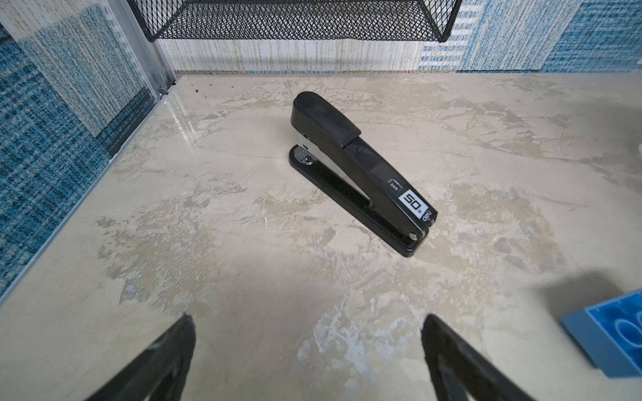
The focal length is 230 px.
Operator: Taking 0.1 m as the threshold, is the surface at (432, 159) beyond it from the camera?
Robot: yes
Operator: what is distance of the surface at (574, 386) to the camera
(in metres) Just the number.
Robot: 0.147
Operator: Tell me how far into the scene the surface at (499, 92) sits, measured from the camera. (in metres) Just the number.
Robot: 0.333
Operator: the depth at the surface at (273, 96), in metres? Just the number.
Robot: 0.327
